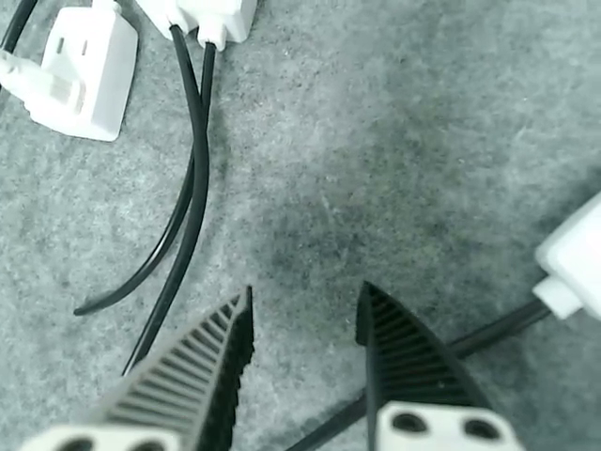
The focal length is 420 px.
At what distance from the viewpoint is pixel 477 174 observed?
14.3 centimetres

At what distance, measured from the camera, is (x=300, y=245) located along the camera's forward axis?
15.4 centimetres

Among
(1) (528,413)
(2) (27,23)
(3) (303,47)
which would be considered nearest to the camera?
(1) (528,413)

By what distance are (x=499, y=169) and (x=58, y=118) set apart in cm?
16.1

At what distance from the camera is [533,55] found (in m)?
0.143

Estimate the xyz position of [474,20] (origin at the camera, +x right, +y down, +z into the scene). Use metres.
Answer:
(0.062, -0.072, 0.149)

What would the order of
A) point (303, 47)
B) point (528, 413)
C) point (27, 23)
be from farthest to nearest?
point (27, 23), point (303, 47), point (528, 413)

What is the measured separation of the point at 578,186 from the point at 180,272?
133 mm

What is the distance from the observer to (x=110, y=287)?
171 mm

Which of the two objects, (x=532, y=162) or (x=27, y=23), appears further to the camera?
(x=27, y=23)

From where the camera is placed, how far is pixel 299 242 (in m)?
0.155

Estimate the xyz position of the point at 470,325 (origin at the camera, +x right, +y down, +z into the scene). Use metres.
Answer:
(0.056, 0.032, 0.138)

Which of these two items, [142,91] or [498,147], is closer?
[498,147]

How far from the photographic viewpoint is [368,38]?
0.157 metres

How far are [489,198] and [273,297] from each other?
0.082 metres

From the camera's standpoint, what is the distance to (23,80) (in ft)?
0.468

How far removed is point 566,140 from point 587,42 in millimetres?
34

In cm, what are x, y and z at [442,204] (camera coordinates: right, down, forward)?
(4.9, -0.8, 14.5)

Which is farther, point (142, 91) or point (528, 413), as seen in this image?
point (142, 91)

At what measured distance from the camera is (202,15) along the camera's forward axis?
0.493ft

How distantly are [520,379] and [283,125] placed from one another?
0.118 metres

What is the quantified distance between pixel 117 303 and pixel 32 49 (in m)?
0.127

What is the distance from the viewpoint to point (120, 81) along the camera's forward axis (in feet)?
0.566
